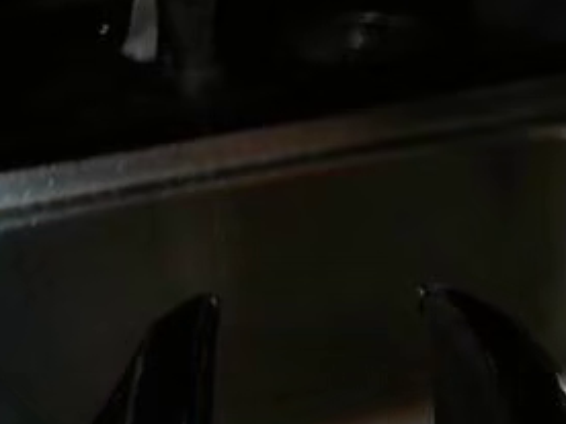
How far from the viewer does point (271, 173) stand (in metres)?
0.432

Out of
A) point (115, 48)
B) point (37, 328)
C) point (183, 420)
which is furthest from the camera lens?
point (115, 48)

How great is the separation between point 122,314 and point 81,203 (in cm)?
6.4

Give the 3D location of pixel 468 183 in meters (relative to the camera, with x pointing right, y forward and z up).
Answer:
(0.101, 0.456, 0.016)

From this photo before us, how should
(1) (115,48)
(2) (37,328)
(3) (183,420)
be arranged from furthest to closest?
(1) (115,48) > (2) (37,328) > (3) (183,420)

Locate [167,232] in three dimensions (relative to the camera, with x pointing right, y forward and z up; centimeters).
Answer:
(-6.0, 42.6, -1.0)

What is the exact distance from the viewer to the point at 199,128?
437 mm

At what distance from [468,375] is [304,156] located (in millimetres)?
352

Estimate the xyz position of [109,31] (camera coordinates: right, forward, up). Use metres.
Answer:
(-0.103, 0.483, 0.107)

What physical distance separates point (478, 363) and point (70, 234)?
1.149ft

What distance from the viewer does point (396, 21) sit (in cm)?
49.5

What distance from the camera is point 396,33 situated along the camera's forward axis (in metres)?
0.486

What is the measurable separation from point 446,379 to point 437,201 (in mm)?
364

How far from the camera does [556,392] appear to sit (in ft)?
0.286

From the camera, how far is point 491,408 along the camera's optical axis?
0.275 feet

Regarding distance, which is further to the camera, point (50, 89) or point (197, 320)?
point (50, 89)

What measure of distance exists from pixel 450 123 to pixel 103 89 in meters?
0.195

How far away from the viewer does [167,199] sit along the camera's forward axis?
421mm

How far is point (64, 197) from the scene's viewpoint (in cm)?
41.3

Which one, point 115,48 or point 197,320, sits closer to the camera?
point 197,320

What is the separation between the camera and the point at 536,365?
0.089 meters

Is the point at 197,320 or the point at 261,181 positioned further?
the point at 261,181

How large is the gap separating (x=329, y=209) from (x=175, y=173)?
0.084 meters
